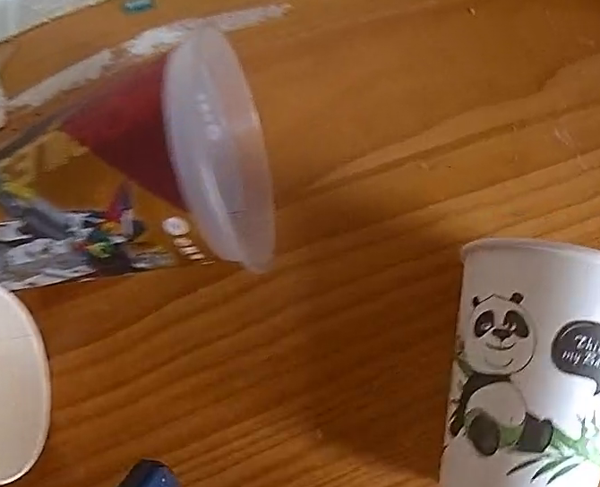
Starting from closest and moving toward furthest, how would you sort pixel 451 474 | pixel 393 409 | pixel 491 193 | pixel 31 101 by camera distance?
pixel 451 474
pixel 393 409
pixel 491 193
pixel 31 101

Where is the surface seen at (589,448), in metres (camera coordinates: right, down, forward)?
(0.084, 0.059, 0.137)

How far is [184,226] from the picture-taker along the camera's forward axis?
162 millimetres

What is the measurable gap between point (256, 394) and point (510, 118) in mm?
165

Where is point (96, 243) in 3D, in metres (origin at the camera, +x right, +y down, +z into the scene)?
(-0.066, -0.001, 0.169)

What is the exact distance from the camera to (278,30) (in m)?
0.260

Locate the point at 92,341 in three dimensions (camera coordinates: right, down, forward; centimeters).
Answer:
(-8.6, 3.7, 21.4)

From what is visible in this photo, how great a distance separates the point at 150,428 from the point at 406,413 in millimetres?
99

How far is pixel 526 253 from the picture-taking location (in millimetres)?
152

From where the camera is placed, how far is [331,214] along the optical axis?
8.88 inches

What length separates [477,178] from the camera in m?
0.228

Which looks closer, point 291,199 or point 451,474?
point 451,474

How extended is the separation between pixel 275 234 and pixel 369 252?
39 mm

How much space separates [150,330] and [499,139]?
171 millimetres

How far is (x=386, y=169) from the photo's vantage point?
231 mm

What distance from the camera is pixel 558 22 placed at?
0.258 m

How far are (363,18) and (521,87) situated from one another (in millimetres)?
85

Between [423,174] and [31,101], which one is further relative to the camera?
[31,101]

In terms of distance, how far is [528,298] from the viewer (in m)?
0.148

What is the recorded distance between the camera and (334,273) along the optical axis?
21.7 cm

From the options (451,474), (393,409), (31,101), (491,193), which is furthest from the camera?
(31,101)

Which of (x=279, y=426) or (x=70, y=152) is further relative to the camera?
(x=279, y=426)

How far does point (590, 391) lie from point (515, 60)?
177 mm
